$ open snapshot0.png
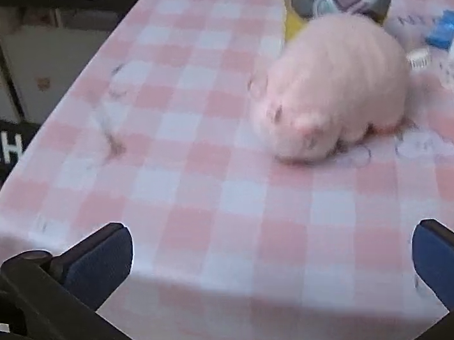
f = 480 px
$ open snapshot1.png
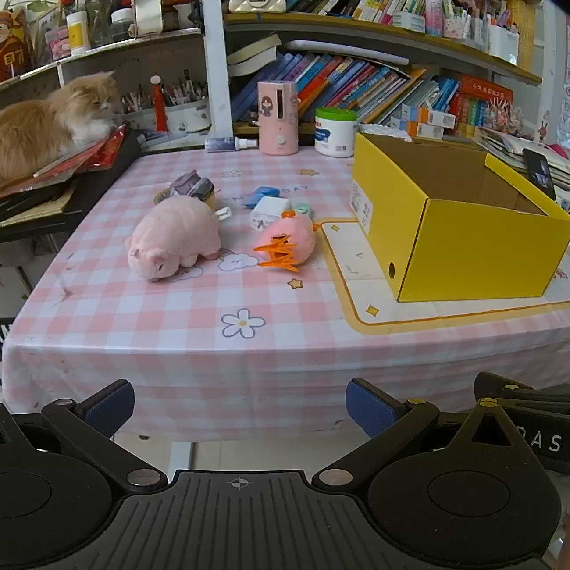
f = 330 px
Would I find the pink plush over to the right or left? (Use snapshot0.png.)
right
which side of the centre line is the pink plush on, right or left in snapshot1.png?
left
